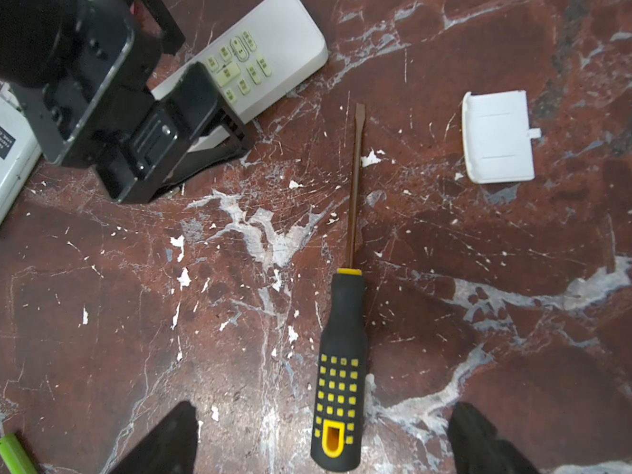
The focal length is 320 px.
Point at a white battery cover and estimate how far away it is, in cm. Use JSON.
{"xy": [498, 137], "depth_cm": 18.0}
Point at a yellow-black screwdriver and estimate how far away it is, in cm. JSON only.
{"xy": [341, 375], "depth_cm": 16.1}
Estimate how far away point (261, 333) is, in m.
0.200
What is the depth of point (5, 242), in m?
0.258
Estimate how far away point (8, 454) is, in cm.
22.0
